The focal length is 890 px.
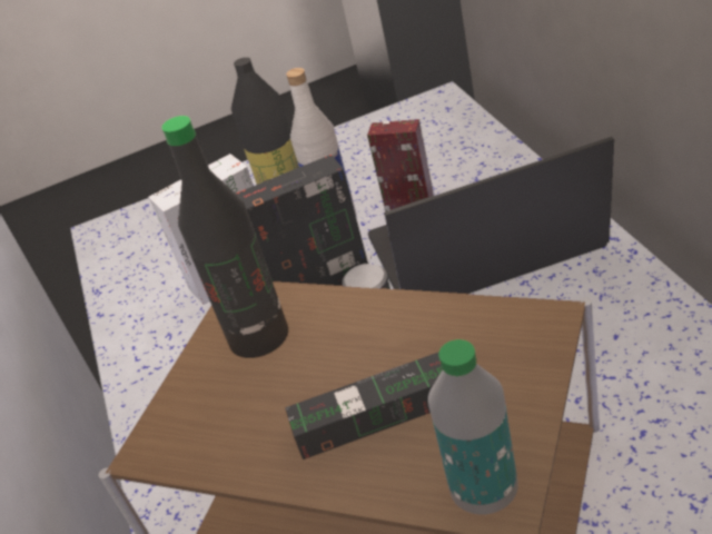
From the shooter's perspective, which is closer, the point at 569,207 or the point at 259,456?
the point at 259,456

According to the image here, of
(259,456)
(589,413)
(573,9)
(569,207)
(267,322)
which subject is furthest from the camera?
(573,9)

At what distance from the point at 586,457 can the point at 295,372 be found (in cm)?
38.4

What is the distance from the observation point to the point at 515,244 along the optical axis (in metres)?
1.343

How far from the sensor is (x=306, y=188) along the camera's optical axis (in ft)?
3.986

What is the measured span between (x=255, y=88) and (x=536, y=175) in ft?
1.703

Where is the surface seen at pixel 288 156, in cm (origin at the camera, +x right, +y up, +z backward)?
(-11.9, 19.6, -157.7)

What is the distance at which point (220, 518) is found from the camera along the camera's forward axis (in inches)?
45.33

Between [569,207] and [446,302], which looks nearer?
[446,302]

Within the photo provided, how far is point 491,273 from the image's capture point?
1.373 metres

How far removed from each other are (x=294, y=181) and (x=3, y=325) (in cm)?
55.9

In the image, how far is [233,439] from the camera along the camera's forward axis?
961 mm

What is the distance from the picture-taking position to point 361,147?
5.912ft

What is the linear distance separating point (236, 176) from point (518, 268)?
1.557 ft

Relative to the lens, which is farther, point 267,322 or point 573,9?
point 573,9

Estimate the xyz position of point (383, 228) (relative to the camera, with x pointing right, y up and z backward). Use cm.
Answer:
(4.8, 6.7, -155.4)

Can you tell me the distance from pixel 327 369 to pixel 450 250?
0.373 meters

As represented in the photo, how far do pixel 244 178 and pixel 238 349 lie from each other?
46.7 cm

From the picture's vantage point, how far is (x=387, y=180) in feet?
5.093

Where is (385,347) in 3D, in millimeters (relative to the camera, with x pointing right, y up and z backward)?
(34, -93, -1020)

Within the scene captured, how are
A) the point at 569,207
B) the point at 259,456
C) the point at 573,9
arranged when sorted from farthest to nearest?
the point at 573,9
the point at 569,207
the point at 259,456

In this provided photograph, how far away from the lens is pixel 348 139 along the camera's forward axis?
1.836m

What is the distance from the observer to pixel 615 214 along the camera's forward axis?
5.101 feet
